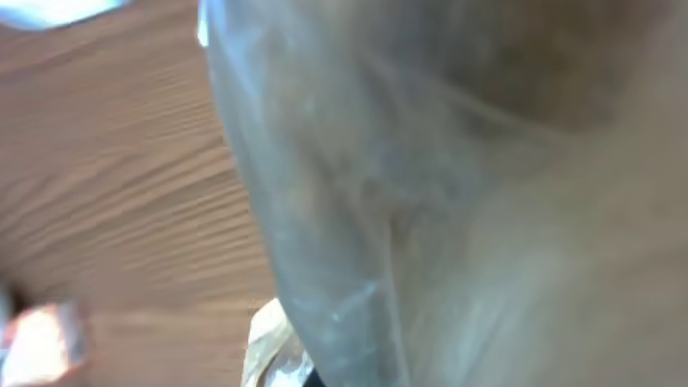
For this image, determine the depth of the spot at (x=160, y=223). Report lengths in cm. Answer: around 40.0 cm
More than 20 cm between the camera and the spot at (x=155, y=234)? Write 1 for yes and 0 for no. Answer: 1
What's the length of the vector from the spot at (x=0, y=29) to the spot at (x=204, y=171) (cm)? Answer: around 23.0 cm
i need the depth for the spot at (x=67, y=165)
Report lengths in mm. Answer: around 433 mm
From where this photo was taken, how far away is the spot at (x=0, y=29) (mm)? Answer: around 448 mm
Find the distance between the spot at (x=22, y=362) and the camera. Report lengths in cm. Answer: around 43.2 cm
